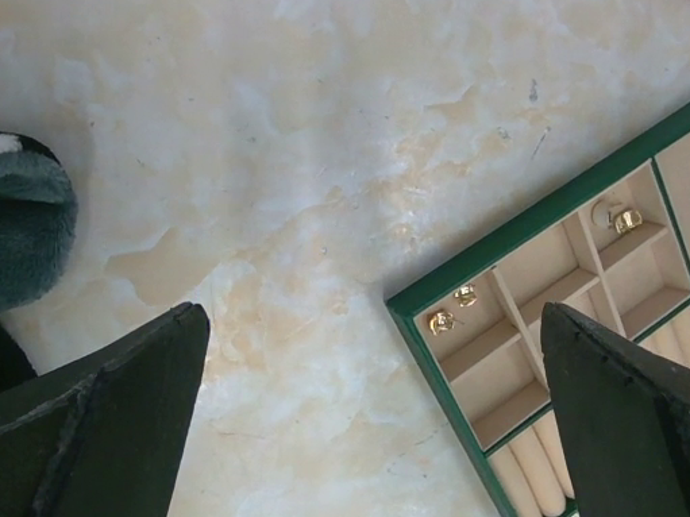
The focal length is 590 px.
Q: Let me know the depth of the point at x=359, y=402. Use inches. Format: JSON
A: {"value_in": 11.1}
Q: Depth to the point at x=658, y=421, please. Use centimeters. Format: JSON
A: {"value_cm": 8.5}
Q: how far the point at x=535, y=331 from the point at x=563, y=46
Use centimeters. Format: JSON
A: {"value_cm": 14.0}
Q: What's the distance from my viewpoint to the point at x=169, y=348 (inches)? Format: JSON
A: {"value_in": 4.9}
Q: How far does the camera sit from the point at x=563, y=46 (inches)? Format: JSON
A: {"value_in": 10.8}
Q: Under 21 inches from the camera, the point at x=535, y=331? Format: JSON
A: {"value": true}
